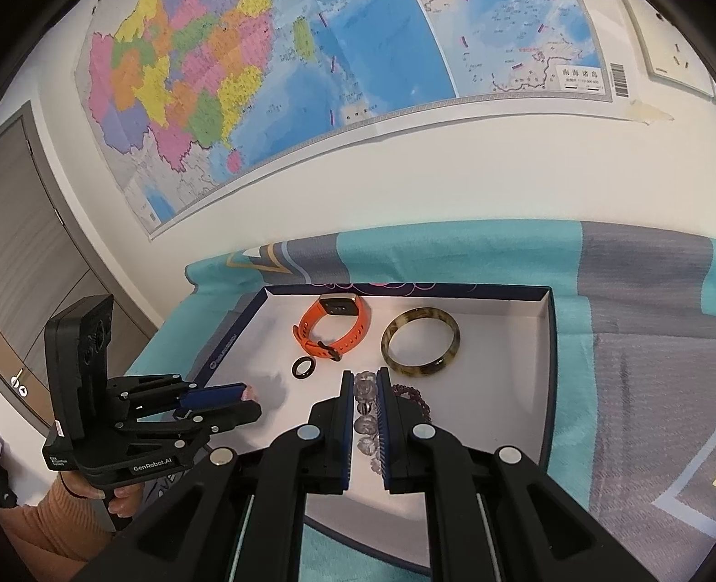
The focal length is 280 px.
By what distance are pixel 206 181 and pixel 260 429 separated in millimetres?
360

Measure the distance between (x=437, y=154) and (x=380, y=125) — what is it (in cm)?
5.7

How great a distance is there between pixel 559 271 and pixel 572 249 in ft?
0.085

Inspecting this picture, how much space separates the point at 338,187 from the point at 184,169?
0.937 feet

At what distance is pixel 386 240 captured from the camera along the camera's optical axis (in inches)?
11.15

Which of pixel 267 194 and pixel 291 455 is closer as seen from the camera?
pixel 291 455

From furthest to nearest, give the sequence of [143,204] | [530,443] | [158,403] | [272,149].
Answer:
[143,204] > [272,149] > [158,403] > [530,443]

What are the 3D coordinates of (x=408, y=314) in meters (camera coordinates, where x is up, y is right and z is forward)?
(-0.019, 0.042, 0.228)

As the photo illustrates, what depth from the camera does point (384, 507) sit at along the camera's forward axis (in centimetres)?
12.8

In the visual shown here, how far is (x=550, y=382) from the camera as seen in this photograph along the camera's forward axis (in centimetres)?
12.6

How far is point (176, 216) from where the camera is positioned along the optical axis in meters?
0.468

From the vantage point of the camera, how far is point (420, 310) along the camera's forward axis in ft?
0.736

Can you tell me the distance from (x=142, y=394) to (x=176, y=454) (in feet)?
0.279

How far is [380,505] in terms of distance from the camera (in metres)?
0.130

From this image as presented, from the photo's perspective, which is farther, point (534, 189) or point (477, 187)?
point (477, 187)

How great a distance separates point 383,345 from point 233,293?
1.034ft

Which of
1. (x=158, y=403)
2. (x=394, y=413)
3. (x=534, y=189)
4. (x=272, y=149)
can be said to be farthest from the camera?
(x=272, y=149)

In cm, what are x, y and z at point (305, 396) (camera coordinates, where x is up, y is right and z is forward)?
(-8.6, -4.4, 21.5)

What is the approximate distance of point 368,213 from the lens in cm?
29.3

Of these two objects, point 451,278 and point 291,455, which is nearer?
point 291,455

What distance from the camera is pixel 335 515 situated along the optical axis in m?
0.132

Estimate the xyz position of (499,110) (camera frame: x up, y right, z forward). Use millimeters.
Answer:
(144, 109, 166)

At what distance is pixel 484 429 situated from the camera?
5.60 inches
